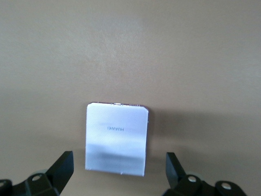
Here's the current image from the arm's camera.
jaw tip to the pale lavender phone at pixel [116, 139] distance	3 cm.
